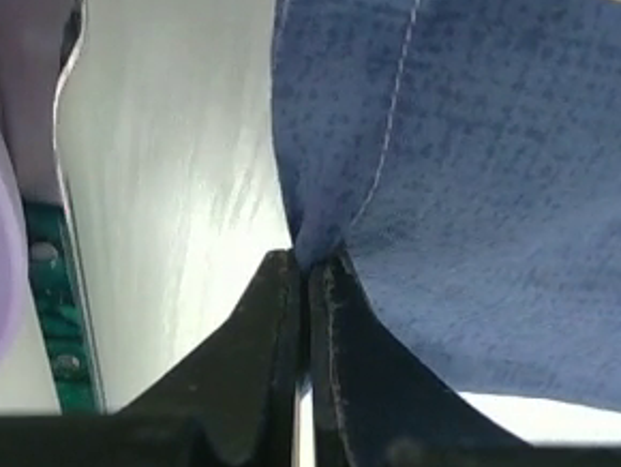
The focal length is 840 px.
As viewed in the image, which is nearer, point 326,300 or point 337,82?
point 326,300

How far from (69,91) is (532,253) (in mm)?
103

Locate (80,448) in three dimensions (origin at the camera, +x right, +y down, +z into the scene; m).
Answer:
(-0.009, 0.009, 0.034)

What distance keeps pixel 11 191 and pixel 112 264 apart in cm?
3.9

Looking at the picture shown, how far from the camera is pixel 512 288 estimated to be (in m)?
0.188

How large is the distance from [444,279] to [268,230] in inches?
1.66

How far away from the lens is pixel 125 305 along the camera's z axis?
22.3 cm

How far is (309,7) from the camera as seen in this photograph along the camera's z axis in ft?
0.461

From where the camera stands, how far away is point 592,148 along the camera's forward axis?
156mm

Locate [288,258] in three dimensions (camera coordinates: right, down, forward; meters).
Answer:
(-0.004, 0.004, 0.136)

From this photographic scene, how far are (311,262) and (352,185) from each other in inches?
1.03

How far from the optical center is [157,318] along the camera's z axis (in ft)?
0.739

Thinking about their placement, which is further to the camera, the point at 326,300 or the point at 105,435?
the point at 326,300

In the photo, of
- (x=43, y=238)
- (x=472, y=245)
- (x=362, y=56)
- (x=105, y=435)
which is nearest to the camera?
(x=105, y=435)

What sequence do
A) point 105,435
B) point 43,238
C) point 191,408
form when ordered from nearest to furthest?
point 105,435
point 191,408
point 43,238

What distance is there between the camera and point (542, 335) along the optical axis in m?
0.202

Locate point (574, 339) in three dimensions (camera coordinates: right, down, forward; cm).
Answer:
(6.3, 2.5, 20.3)

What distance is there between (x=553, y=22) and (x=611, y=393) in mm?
116

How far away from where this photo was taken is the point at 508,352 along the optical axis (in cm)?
20.7

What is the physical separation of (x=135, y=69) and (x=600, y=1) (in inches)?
3.50

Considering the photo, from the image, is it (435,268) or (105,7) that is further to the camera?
(435,268)

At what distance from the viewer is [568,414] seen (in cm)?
22.8

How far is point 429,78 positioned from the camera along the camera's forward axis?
147 mm
